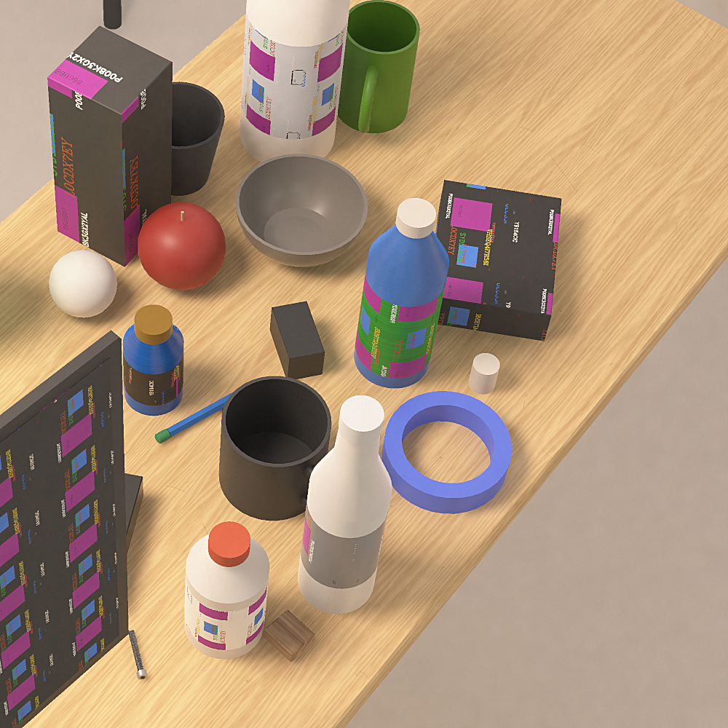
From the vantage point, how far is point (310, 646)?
1.43 metres

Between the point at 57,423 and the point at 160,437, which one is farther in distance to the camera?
the point at 160,437

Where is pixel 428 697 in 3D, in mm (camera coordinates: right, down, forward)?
(79, 407, 2284)

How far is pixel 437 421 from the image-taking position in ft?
5.11

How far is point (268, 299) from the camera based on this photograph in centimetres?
161.6

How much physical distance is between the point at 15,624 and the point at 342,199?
66.2 cm

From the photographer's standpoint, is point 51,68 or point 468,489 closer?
point 468,489

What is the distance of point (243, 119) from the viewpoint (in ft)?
5.56

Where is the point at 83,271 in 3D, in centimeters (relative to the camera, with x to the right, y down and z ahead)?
(-23.2, -7.6, 154.6)

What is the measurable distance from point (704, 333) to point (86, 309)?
131.1 centimetres

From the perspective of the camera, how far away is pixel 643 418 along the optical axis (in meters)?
2.56

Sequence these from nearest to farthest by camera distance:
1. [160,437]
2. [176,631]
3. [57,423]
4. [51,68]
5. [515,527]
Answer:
1. [57,423]
2. [176,631]
3. [160,437]
4. [515,527]
5. [51,68]

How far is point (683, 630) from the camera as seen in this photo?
2.37 meters

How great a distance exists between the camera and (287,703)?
139.5 cm

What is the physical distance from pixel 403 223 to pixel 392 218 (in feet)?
0.82

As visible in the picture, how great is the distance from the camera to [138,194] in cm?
157.3

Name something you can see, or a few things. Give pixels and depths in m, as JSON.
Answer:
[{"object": "mug", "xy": [272, 436], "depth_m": 1.529}, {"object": "bottle", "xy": [226, 592], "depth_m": 1.338}]

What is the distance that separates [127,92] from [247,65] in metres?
0.18
